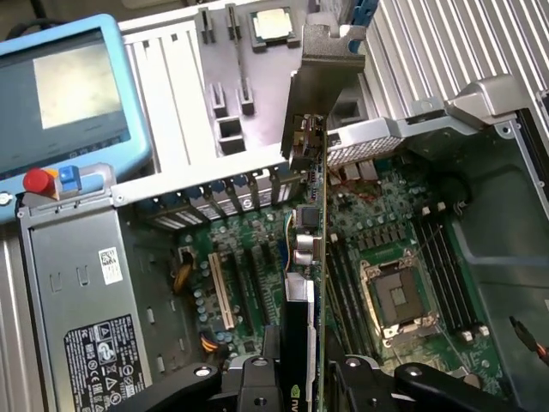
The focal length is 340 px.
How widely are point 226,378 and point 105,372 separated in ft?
0.617

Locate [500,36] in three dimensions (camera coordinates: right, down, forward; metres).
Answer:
(0.328, -0.251, 0.483)

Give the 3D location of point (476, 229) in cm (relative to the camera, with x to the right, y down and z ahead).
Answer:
(22.5, 2.2, 37.2)

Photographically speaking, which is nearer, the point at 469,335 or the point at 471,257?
the point at 469,335

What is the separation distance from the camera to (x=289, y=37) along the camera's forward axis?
0.452 meters

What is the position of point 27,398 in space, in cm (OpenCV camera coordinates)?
(-27.9, 21.4, 38.0)

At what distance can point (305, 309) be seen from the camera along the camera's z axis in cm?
11.3

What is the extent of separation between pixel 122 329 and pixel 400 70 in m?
0.460

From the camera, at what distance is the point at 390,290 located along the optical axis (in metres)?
0.395

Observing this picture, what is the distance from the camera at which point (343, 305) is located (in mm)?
390

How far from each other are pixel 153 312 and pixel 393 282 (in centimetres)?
26.7

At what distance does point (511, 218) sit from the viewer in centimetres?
30.5

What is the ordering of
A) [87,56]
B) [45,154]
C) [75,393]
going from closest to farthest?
[75,393] < [45,154] < [87,56]

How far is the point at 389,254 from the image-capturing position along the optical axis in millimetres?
403

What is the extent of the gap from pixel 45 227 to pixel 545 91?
60.7 centimetres

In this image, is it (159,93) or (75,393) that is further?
(159,93)

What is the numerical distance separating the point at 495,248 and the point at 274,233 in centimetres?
23.6

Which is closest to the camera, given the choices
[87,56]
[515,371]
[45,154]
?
[515,371]

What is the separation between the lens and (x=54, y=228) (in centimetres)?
25.4

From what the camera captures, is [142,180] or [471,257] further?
[471,257]

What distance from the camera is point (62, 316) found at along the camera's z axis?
0.244 meters

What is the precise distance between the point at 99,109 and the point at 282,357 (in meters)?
0.417

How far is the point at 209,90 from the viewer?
426 millimetres
